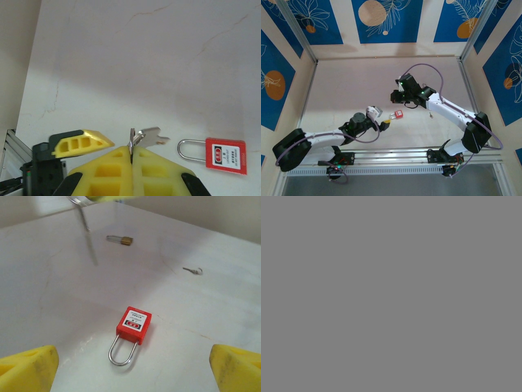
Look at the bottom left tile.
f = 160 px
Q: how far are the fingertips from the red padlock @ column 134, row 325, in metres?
0.127
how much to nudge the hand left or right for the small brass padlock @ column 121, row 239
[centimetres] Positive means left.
2.8
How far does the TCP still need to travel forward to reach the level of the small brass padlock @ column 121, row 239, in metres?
0.378
